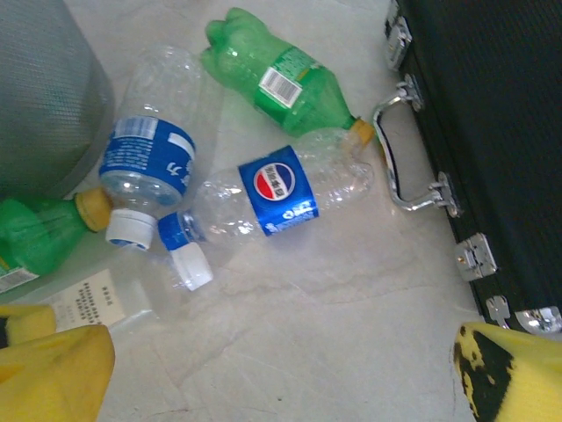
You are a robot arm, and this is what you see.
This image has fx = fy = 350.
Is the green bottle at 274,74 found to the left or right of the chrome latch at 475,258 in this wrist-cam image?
left
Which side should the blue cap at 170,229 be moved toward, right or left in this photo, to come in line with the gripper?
right
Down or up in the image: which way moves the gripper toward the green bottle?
up
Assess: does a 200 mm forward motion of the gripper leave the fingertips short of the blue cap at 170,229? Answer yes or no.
No
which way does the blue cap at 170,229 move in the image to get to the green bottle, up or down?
up
